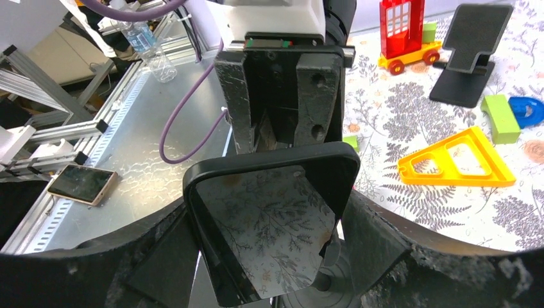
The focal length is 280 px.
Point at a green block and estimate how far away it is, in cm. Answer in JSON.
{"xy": [495, 106], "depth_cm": 39.8}
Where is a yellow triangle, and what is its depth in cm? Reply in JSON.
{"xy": [497, 178], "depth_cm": 35.5}
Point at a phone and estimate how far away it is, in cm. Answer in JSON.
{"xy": [82, 183], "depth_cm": 58.9}
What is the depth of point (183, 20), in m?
0.75
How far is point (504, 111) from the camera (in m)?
0.39
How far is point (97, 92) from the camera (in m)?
2.47
